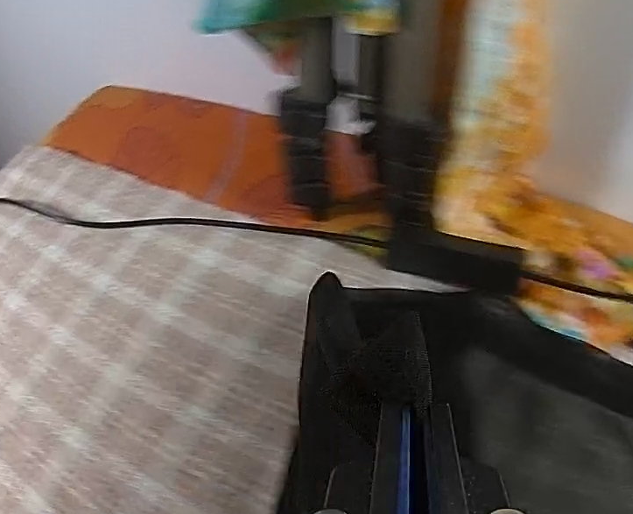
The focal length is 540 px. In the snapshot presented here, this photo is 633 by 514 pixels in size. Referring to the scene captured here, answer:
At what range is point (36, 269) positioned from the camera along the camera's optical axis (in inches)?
11.46

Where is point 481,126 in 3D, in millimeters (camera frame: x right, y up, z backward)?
(67, 54, -211)

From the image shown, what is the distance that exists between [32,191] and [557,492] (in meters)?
0.360

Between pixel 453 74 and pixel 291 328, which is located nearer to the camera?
pixel 453 74

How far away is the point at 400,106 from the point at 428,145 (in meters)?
0.021

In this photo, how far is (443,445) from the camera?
9.6cm

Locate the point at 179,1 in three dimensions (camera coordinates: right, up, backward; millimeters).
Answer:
(-93, 163, -312)

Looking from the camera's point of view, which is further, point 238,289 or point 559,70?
point 238,289

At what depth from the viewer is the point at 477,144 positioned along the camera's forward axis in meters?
0.220

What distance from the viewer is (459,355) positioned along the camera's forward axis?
216 millimetres

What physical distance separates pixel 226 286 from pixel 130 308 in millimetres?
52

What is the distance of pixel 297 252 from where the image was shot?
0.883ft

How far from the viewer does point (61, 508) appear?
0.659ft

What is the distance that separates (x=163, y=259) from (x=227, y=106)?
0.138 m

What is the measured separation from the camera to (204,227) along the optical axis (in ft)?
0.951

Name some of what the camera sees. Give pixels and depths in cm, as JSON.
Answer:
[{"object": "orange sheet", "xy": [156, 123], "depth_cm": 36.6}]

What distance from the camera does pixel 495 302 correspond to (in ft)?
0.751

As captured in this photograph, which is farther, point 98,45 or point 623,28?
point 98,45
